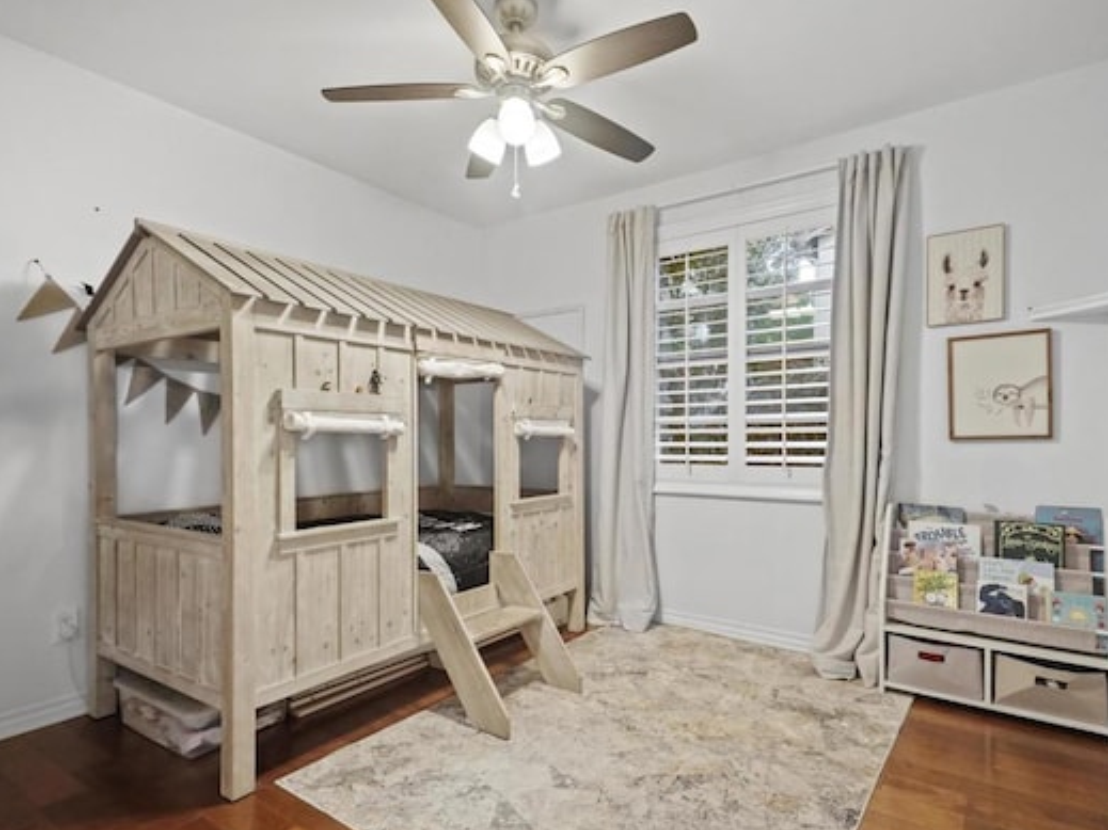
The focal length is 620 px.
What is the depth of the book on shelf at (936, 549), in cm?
281.2
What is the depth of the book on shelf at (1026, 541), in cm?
263.3
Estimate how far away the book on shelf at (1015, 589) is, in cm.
258.6
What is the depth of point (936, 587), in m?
2.750
